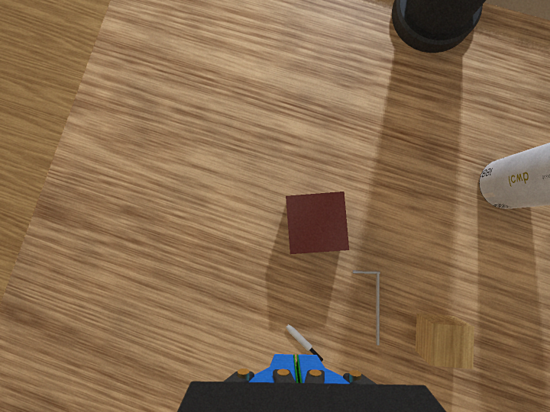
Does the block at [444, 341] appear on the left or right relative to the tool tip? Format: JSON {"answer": "right"}
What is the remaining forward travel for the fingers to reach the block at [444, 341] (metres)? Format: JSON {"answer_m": 0.167}
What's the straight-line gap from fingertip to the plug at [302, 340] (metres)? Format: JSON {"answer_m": 0.217}
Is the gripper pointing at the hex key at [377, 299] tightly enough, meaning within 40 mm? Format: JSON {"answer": false}
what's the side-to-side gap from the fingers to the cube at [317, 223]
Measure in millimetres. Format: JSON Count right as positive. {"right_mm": 30}
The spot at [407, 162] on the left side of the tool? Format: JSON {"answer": false}
